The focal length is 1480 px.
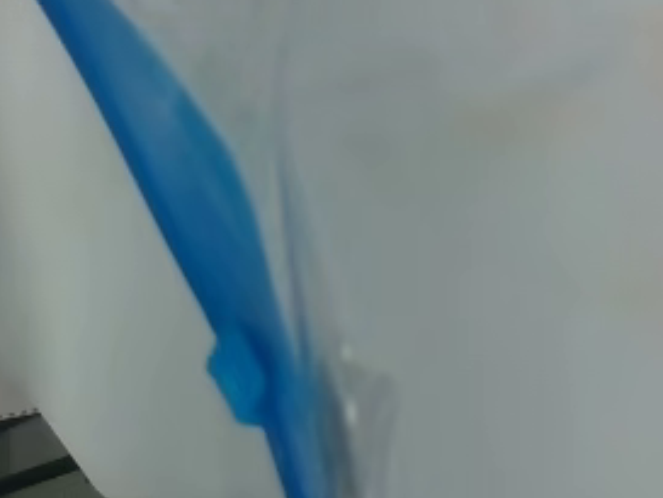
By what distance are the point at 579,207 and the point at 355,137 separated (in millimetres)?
88

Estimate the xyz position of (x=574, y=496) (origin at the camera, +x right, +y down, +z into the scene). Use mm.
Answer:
(49, 50, 297)

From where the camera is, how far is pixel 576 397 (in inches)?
11.52

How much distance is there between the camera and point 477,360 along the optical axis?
32.3 cm

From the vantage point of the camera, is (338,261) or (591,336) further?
(338,261)

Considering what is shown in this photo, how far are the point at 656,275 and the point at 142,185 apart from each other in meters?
0.226

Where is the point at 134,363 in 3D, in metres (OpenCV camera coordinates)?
(-0.065, 0.038, 0.489)

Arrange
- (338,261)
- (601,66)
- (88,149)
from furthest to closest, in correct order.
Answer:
(88,149) → (338,261) → (601,66)

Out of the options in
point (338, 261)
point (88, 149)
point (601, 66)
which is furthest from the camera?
point (88, 149)

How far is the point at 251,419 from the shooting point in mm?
418

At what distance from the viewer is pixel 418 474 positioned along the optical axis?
34.5 centimetres

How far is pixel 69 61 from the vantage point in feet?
1.653

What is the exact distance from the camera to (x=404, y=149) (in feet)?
1.123

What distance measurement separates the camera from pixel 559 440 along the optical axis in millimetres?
299

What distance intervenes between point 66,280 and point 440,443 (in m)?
0.237

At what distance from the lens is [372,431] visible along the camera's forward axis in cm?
35.9

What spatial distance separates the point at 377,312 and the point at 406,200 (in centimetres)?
3.0

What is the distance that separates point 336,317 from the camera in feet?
1.210

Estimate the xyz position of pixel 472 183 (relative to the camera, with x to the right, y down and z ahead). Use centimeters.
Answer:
(3.0, -1.4, 32.0)

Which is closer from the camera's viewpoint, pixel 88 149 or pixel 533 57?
pixel 533 57

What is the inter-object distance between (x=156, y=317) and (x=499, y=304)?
178 mm

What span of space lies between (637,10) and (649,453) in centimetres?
8.1

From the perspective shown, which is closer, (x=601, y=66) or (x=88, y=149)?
(x=601, y=66)
